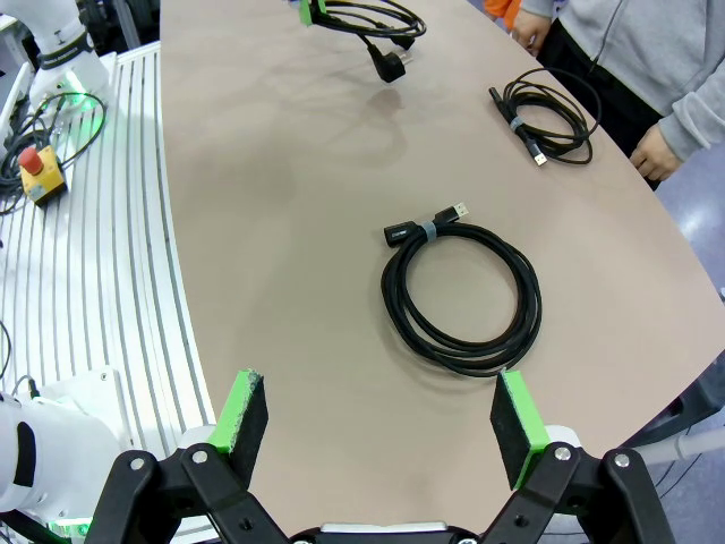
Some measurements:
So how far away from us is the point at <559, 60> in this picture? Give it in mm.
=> 691 millimeters.
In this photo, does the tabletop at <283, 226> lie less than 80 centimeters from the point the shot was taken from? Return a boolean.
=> True
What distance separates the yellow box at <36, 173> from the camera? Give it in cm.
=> 53.5 centimeters.
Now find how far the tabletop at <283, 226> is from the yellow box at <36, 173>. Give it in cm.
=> 52.1 centimeters.
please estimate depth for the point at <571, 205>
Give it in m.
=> 0.440 meters.
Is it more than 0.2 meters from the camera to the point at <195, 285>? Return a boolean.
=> True
